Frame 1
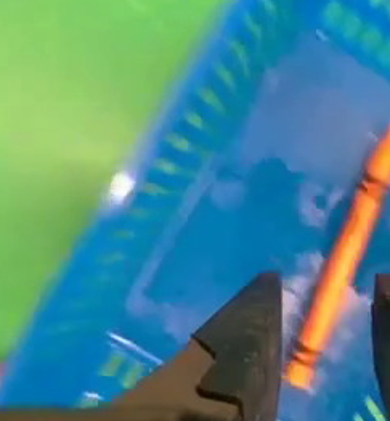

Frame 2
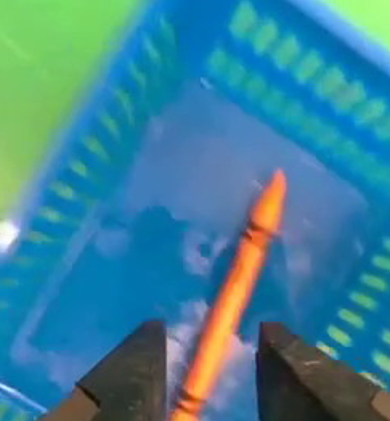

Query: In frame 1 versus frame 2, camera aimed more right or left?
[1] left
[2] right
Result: 1
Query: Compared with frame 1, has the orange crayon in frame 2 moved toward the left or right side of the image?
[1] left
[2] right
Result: 1
